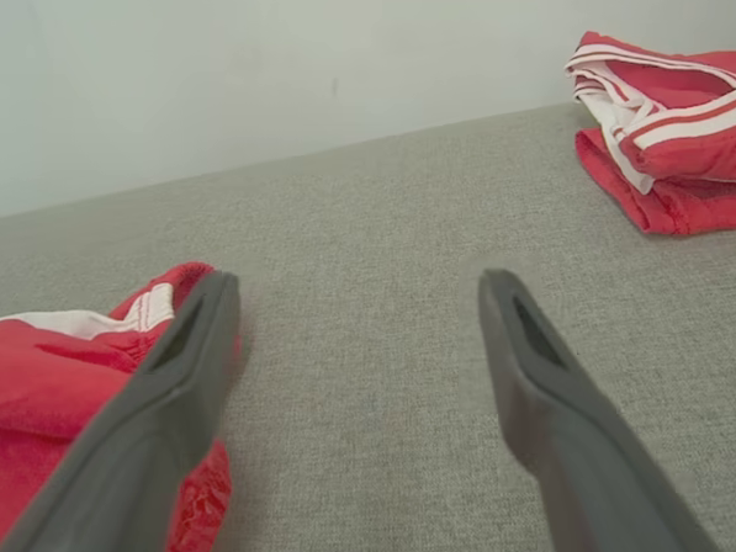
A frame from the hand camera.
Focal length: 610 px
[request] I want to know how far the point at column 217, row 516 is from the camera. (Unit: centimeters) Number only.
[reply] 19.5
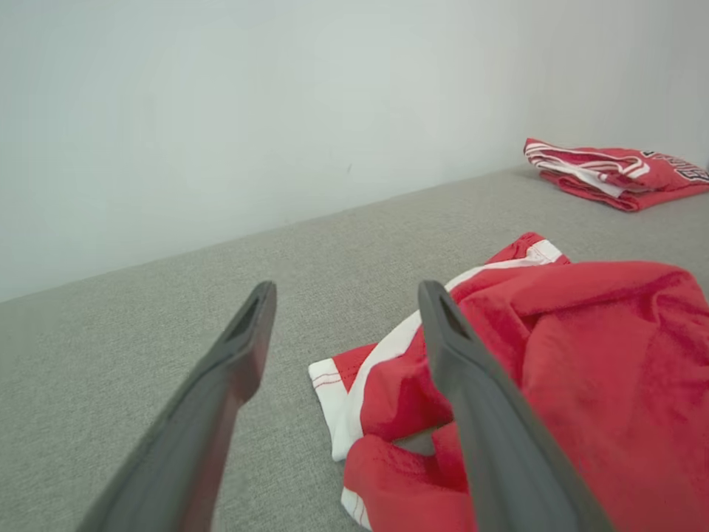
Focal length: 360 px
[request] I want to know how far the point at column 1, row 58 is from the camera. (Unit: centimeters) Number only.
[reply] 33.9
